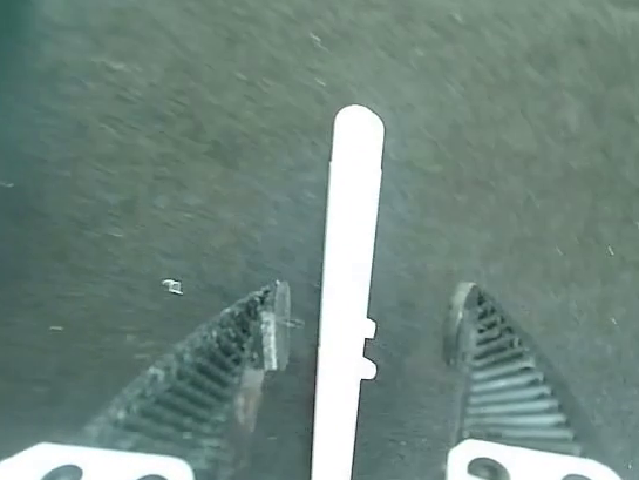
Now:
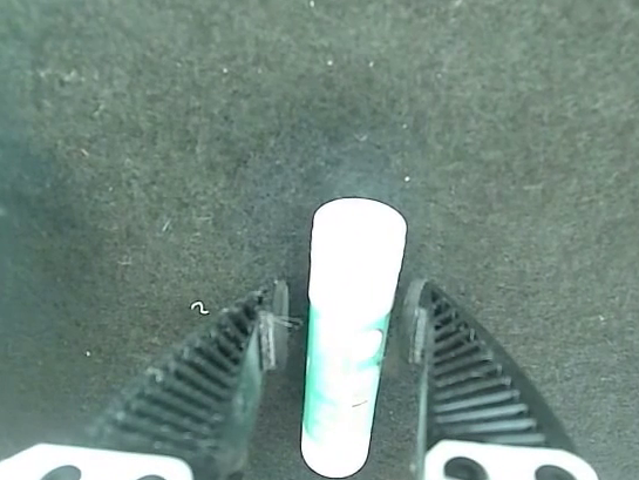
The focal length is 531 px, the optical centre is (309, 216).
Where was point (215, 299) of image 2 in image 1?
[190, 279]
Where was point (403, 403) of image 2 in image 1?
hidden
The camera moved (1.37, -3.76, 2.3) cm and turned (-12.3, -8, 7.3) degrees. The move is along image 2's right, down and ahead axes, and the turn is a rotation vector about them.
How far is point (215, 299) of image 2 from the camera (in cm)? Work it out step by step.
Same point in image 1: (190, 279)
Lens distortion: small
With the camera's turn undone = (190, 279) rotated by (12.3, 8, -7.3) degrees = (268, 174)
Disparity in y = 174 − 299 = -125 px
Pixels from centre = 174 − 216 = -42 px
Depth = (focal length × move down − pixels from centre × move ahead) ÷ disparity = (531 × (-3.76) − (-42) × 2.3) ÷ (-125) = (-1996.56 − (-96.6)) ÷ (-125) = -1899.96 ÷ (-125) = 15.2 cm
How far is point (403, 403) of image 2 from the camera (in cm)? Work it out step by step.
Same point in image 1: hidden, so can't triangulate
Depth ≈ 17.4 cm
